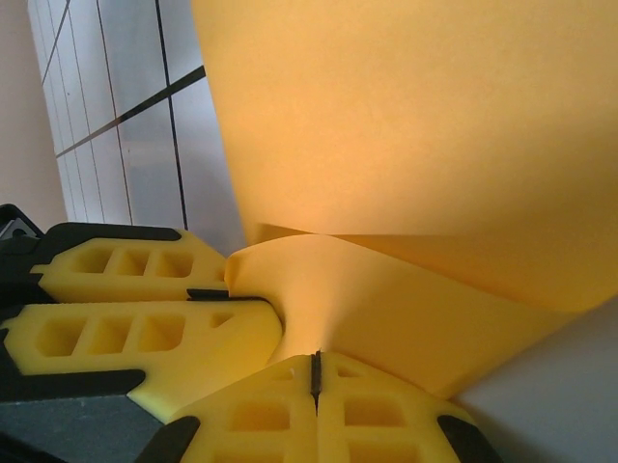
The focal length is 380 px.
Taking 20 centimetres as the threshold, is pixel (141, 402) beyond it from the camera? no
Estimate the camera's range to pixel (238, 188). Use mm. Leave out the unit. 112
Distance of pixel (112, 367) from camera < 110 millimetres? yes
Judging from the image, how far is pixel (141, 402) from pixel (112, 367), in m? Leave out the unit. 0.010
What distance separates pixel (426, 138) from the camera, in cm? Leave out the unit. 6.3
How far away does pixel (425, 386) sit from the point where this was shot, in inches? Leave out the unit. 2.8
